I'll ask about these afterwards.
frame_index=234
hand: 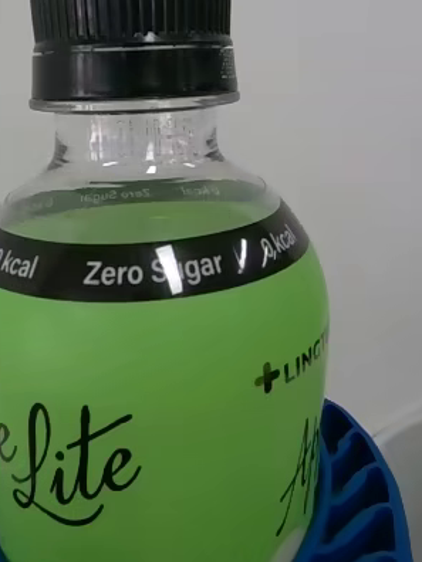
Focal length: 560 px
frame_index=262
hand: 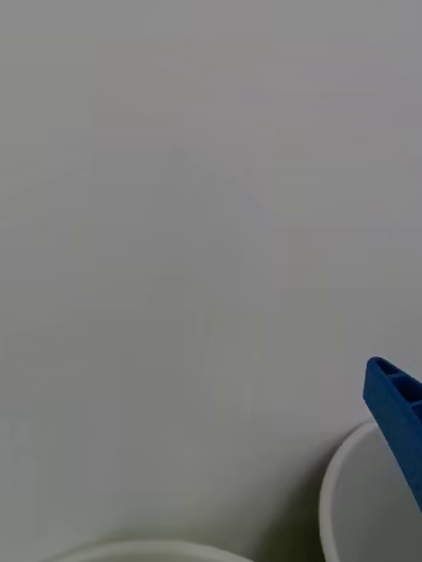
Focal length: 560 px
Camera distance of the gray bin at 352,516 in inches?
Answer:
13.4
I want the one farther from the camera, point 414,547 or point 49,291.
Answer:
point 414,547
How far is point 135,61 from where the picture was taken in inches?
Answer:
8.7
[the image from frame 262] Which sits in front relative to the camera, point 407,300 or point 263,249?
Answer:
point 263,249
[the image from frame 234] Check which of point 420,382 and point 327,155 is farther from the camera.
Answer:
point 420,382
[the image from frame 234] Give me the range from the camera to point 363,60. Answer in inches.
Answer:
10.3
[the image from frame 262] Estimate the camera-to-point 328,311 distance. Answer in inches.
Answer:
12.0
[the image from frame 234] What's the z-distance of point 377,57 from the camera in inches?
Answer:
10.4
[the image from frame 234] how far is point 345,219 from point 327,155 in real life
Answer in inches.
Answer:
1.3
